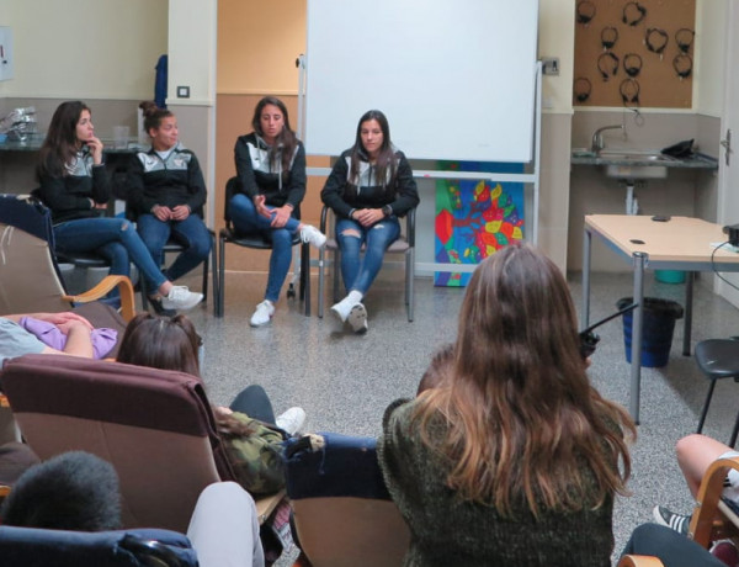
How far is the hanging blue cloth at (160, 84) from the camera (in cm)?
737.1
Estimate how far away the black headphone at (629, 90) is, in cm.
777.0
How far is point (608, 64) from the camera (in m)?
7.75
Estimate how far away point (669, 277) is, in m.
7.48
